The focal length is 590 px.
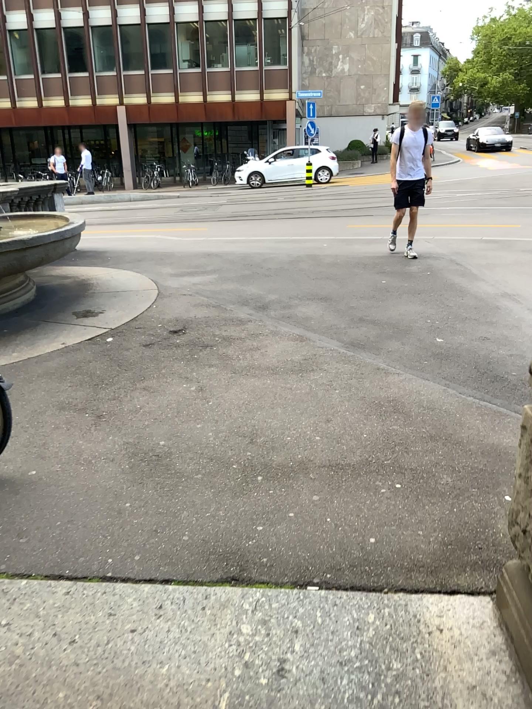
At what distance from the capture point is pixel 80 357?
4570 millimetres

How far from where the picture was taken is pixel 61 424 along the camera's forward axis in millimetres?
3426

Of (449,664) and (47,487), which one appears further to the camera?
(47,487)

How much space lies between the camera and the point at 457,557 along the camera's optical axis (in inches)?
86.8

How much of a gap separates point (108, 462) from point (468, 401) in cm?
211

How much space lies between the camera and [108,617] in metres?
1.98

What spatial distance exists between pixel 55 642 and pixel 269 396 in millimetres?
2088

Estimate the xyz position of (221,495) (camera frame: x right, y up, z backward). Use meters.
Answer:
(-0.20, -0.67, -2.67)

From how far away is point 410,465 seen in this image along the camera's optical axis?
287 centimetres

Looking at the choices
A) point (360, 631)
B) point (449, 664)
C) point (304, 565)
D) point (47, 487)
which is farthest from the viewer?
point (47, 487)

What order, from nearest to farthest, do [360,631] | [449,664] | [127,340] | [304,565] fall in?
[449,664], [360,631], [304,565], [127,340]

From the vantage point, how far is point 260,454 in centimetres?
303

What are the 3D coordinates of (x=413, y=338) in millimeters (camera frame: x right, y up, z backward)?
(1170, 70, -4668)

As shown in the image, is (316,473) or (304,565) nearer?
(304,565)

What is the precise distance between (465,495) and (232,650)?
4.18 feet

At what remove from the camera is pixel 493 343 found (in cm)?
444

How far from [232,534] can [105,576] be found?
1.68 ft

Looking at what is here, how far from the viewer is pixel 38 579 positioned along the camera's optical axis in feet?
7.19

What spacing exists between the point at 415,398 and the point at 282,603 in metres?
1.92

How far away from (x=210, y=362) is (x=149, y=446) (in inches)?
51.0

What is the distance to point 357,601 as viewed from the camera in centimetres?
201

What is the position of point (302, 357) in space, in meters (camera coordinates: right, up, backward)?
(0.28, -0.08, -4.39)
